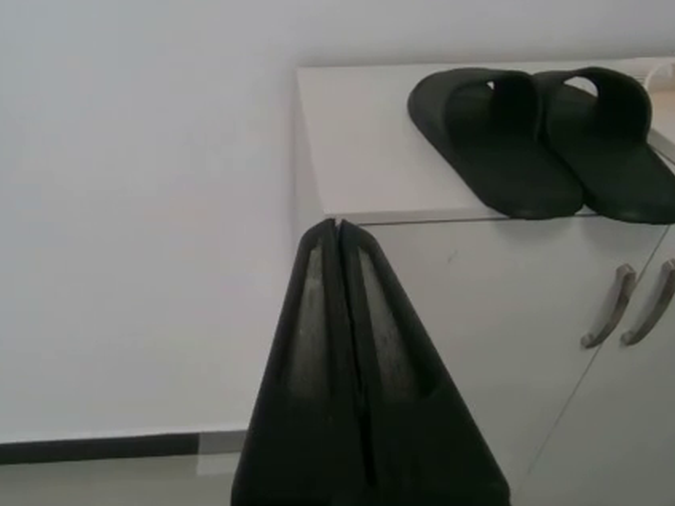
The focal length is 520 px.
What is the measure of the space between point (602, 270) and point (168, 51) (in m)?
0.38

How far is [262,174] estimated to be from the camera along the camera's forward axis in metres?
0.53

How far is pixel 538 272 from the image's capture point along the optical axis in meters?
0.34

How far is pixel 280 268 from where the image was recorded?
60.6cm

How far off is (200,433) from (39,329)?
30.8 centimetres

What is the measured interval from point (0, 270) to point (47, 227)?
0.09m

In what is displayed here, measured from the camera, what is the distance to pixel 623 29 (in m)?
0.51

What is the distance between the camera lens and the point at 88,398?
2.312 feet

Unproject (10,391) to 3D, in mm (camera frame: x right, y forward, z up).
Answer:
(-459, 673, -194)

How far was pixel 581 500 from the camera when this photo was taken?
1.919 ft

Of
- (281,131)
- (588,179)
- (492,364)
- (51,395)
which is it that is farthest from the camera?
(51,395)

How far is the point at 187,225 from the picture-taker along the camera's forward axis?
1.807 feet

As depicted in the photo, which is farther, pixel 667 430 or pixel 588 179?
pixel 667 430

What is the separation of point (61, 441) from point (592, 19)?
874 millimetres

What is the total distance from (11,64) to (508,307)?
1.478 ft

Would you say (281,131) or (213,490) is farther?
(213,490)

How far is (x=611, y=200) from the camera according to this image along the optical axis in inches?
11.48

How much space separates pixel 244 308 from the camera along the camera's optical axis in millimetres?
638

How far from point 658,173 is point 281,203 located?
0.34 meters

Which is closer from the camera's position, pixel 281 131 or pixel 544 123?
pixel 544 123

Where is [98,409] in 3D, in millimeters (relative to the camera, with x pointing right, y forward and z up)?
(-356, 725, -231)

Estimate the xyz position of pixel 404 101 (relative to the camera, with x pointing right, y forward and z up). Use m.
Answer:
(0.050, 0.407, 0.118)

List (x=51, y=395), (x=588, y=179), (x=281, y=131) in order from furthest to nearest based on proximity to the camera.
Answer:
(x=51, y=395)
(x=281, y=131)
(x=588, y=179)
